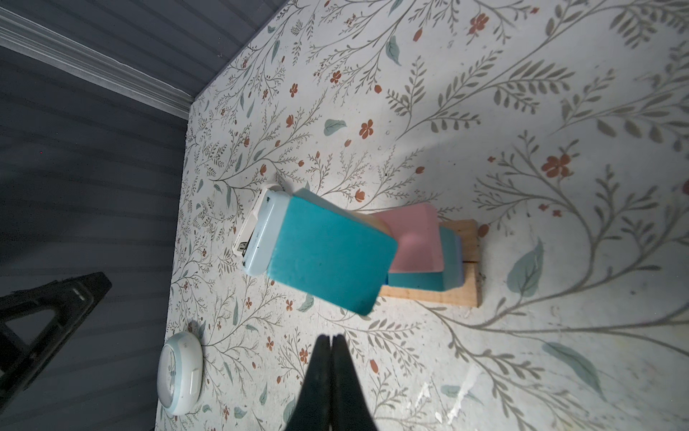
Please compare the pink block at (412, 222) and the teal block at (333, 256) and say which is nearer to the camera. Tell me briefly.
The nearer one is the teal block.
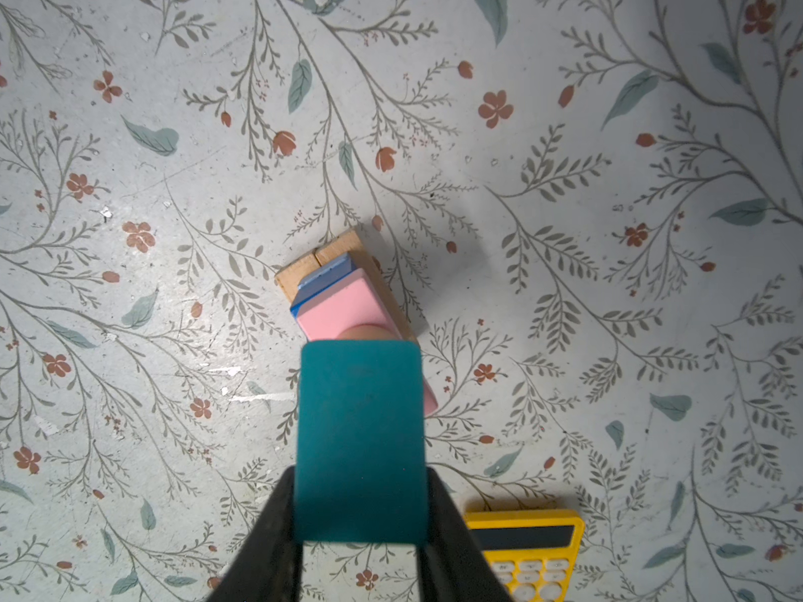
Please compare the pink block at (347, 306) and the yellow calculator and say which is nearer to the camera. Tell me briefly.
The nearer one is the pink block.
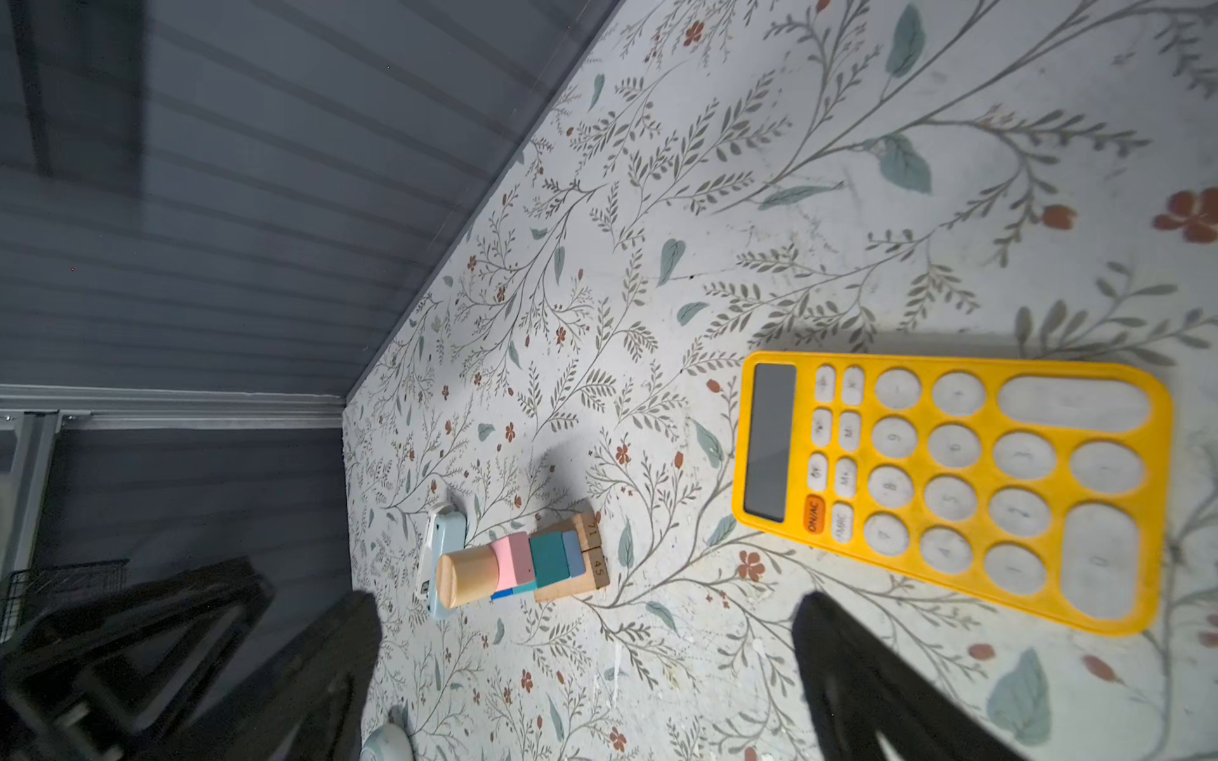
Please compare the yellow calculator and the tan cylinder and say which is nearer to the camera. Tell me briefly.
The nearer one is the yellow calculator.
